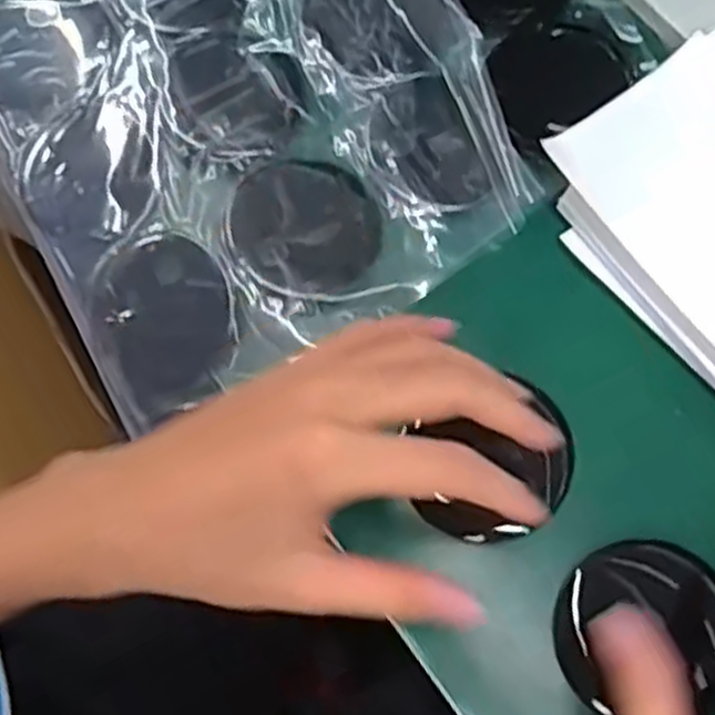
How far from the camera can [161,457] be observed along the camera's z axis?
311 mm

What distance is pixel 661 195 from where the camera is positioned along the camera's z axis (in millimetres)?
403

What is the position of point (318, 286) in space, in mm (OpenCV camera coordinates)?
(-18, -34, 410)

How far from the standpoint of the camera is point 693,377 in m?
0.409

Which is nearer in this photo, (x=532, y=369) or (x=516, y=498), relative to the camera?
(x=516, y=498)

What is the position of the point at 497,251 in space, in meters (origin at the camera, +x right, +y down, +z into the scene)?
(0.069, -0.052, 0.414)

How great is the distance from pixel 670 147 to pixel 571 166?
0.159 feet

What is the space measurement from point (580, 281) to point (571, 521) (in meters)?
0.120

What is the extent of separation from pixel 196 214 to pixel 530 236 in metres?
0.165

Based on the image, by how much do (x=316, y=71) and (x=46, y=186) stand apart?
0.153m

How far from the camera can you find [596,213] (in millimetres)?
402

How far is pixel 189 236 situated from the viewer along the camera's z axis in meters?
0.418

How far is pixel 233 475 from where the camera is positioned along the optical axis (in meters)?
0.288

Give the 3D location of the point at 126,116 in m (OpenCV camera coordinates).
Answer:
(-0.118, -0.124, 0.442)

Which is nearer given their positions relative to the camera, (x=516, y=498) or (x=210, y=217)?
(x=516, y=498)

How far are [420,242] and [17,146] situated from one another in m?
0.222

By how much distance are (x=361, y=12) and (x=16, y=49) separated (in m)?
0.187

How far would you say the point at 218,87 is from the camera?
1.460 feet

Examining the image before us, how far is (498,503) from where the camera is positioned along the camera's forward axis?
1.002ft

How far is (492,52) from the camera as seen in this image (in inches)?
17.29
